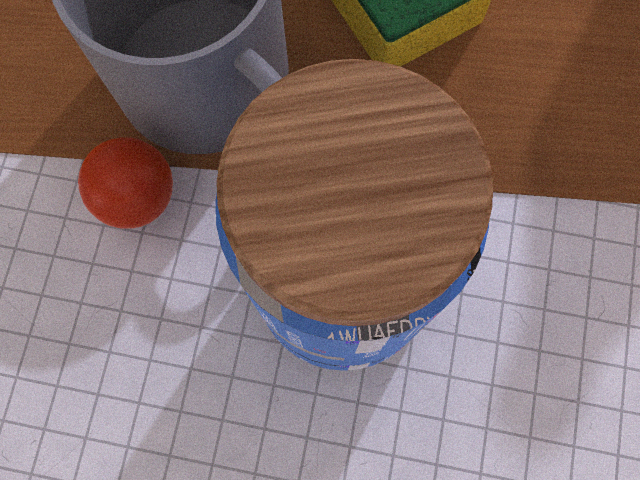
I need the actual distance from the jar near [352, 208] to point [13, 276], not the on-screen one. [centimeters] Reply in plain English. Between the jar near [352, 208] and point [13, 276], the distance is 21.9 centimetres.
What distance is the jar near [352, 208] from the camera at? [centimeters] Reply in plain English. By my estimate, the jar near [352, 208] is 17.9 centimetres from the camera.
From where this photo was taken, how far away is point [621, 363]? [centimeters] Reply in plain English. The z-distance from the camera to point [621, 363] is 31.3 centimetres.
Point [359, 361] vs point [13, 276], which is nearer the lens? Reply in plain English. Weighing point [359, 361] against point [13, 276] for camera distance, the nearer is point [359, 361].
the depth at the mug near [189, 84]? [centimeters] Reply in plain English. From the lens, the mug near [189, 84] is about 27.2 centimetres away.
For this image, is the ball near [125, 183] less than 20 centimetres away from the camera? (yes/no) no
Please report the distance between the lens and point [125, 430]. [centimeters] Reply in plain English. The distance between the lens and point [125, 430] is 30.8 centimetres.
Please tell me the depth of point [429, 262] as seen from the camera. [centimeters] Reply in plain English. By my estimate, point [429, 262] is 17.5 centimetres from the camera.
